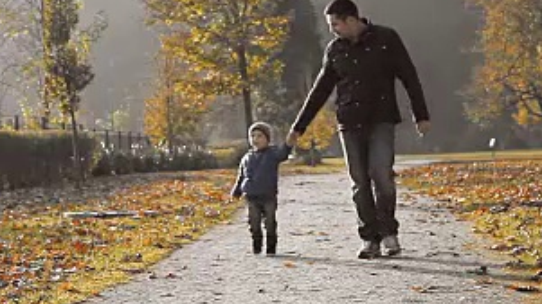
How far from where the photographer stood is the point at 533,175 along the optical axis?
940 inches

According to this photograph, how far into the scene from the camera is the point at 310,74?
4117cm

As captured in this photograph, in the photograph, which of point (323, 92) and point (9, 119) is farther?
point (9, 119)

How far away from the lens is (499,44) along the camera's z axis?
168 feet

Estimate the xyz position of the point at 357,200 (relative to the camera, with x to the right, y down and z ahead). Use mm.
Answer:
(762, 428, 10039)

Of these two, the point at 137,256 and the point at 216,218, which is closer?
the point at 137,256

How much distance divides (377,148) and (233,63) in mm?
23392

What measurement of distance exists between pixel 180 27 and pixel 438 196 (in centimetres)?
1729

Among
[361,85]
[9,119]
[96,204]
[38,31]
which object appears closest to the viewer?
[361,85]

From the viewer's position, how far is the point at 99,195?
74.4 ft

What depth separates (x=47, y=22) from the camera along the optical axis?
25876mm

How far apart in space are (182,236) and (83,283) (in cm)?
390

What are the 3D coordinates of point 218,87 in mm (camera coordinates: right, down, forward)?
(-1508, -1874, 32859)

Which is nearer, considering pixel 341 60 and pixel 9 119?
pixel 341 60

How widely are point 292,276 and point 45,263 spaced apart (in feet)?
9.37

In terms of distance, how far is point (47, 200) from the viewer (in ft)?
69.9

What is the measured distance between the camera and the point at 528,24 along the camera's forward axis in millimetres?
38972

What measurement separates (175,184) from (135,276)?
15.8 meters

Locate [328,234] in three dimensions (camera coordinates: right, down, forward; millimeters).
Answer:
(645, 926, 12769)

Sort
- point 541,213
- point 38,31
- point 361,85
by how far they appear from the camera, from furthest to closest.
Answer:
point 38,31
point 541,213
point 361,85

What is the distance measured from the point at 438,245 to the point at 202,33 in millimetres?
21485

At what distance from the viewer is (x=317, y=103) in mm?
10221

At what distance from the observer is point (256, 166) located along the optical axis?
35.6 feet
